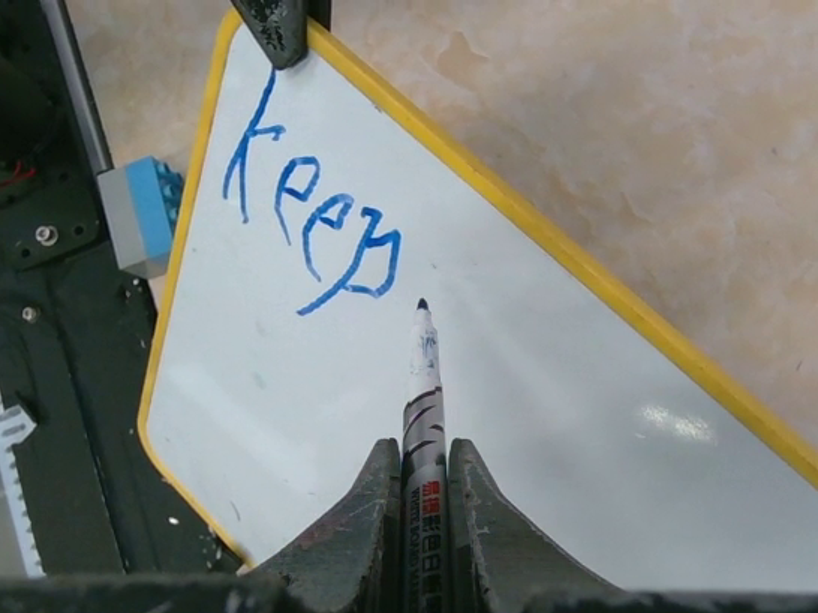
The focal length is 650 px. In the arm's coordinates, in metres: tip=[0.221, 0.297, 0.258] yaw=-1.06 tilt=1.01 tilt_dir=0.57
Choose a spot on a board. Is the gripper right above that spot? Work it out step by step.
Board: at (349, 218)
Spot straight below the gripper: (479, 453)
Offset right in the picture ≈ -0.036 m
Offset up in the picture ≈ 0.081 m
Picture right, in the arm's axes = (cos(yaw), sin(yaw)) = (cos(-1.06), sin(-1.06)) = (0.489, -0.872)
Picture up, in the arm's axes = (-sin(yaw), cos(yaw)) = (0.872, 0.489)
Move = offset right × picture right + offset up × picture up = -0.036 × (0.489, -0.872) + 0.081 × (0.872, 0.489) = (0.053, 0.071) m
Target = tip + move = (0.221, 0.297) + (0.053, 0.071) = (0.274, 0.368) m
Length of the move = √(0.053² + 0.071²) = 0.089 m
Lined up (within 0.02 m)? 0.089 ≥ 0.02, so no
